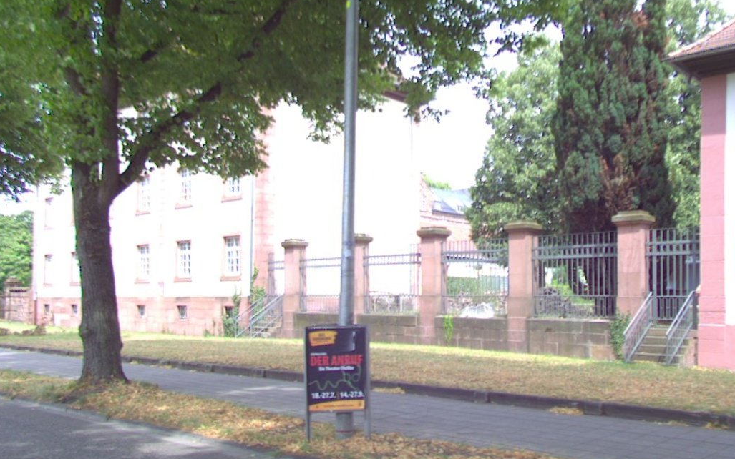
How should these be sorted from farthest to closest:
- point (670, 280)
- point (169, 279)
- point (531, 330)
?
point (169, 279) → point (531, 330) → point (670, 280)

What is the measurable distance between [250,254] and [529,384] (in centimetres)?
1983

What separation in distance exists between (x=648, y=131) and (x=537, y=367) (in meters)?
7.98

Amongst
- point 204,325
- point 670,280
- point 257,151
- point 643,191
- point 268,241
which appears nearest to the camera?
point 257,151

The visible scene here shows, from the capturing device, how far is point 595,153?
18.8 metres

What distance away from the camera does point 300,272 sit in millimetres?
27632

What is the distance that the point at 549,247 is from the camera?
19933 mm

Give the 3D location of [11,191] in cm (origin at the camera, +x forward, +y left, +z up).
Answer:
(2399, 1148, 116)

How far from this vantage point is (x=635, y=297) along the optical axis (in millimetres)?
17665

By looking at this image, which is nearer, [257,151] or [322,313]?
[257,151]

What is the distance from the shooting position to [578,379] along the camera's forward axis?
11816 millimetres

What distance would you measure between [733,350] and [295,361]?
10.1 metres

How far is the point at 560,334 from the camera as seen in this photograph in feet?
62.5

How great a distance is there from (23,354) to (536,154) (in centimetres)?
2679

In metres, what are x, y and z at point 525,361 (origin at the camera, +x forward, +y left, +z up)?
(16.69, -3.78, -3.06)

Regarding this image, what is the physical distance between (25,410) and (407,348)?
1182 cm

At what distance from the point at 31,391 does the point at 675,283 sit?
14.3 meters

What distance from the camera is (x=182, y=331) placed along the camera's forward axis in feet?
107

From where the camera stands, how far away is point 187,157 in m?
12.1

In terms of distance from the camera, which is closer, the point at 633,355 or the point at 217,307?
the point at 633,355

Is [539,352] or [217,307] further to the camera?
[217,307]

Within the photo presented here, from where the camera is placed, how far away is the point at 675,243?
17428 mm

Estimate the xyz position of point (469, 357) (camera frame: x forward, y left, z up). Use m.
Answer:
(17.20, -2.52, -3.06)
